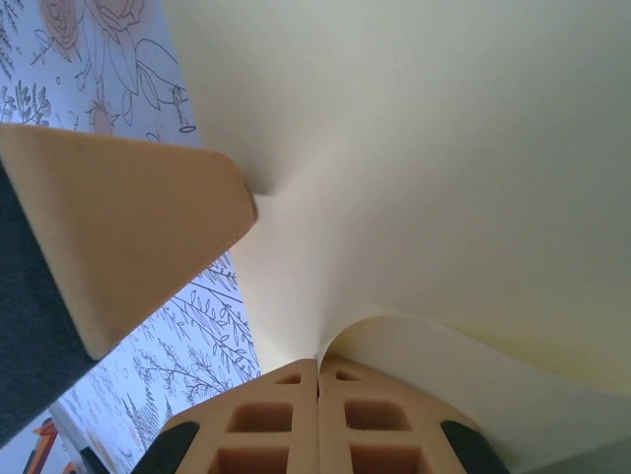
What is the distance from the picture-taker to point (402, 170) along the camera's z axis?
6.2cm

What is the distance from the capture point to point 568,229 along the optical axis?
0.049 metres

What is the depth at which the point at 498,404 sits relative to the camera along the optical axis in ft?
0.206

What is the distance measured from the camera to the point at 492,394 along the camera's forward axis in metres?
0.063

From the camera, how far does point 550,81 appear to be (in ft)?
0.149

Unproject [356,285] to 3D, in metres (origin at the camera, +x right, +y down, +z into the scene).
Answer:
(0.008, 0.010, 0.077)

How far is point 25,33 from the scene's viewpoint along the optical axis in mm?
148

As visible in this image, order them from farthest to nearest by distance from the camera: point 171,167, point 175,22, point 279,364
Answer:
point 279,364 → point 175,22 → point 171,167

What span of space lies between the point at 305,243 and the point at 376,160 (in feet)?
0.086

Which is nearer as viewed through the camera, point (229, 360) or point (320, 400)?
point (320, 400)

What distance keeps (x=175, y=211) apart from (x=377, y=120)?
0.037 m

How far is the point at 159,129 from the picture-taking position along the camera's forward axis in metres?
0.107

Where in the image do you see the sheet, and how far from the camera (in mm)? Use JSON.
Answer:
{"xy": [444, 148], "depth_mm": 56}

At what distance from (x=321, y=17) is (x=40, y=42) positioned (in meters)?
0.133

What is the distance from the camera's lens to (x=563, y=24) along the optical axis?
1.69 inches

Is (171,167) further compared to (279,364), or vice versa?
(279,364)

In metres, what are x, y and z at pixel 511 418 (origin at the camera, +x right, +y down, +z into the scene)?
(0.031, 0.029, 0.062)

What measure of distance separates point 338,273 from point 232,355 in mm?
64
